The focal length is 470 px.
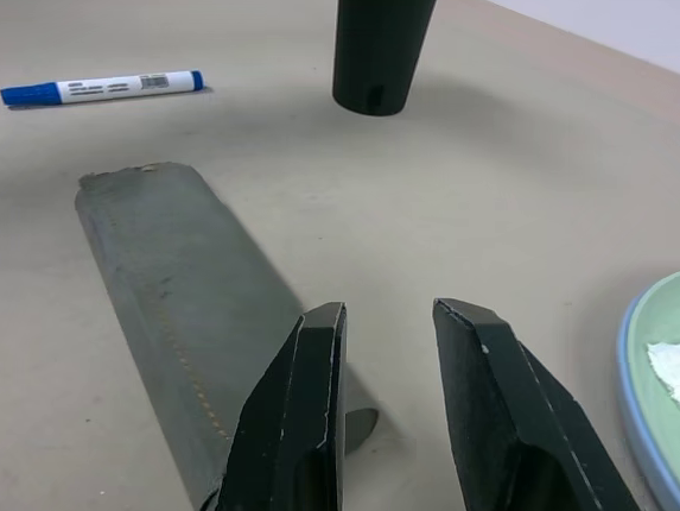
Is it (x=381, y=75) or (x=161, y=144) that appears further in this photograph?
(x=381, y=75)

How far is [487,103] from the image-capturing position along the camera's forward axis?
379mm

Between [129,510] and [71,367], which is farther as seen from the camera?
[71,367]

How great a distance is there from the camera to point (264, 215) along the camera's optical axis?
234 mm

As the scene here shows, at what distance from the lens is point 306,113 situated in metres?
0.329

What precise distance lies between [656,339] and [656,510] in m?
0.062

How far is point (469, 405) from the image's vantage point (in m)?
0.077

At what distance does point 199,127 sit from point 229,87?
67 mm

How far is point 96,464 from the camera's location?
134 millimetres

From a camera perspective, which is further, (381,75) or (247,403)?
(381,75)

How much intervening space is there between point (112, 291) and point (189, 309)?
0.112ft

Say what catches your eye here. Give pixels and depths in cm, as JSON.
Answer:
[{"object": "light blue plate", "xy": [629, 376], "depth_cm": 14.5}]

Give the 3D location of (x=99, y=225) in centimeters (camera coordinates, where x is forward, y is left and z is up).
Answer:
(17.5, 9.1, 1.1)

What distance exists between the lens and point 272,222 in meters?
0.231

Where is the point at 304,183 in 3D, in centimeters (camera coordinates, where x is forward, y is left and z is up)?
(26.1, 2.0, 4.0)

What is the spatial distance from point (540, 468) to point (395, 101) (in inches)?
12.67

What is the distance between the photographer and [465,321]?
8.3 centimetres

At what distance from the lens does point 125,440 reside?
0.141 m
